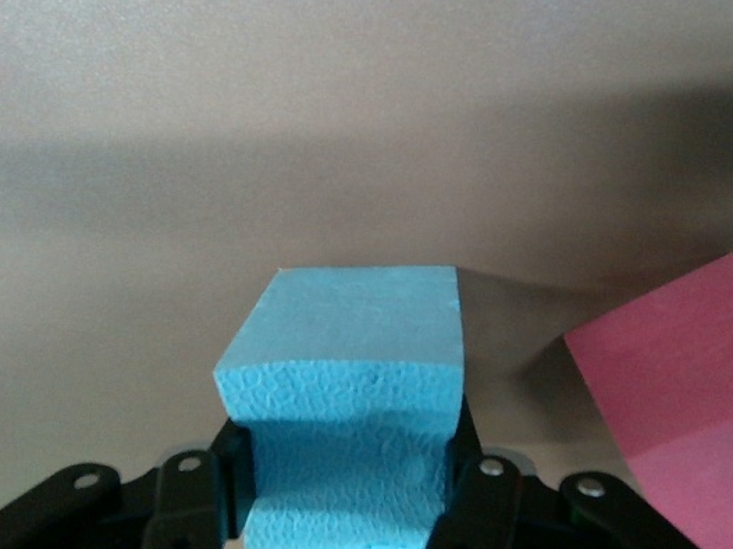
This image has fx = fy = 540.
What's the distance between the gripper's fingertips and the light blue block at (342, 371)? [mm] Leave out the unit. 52
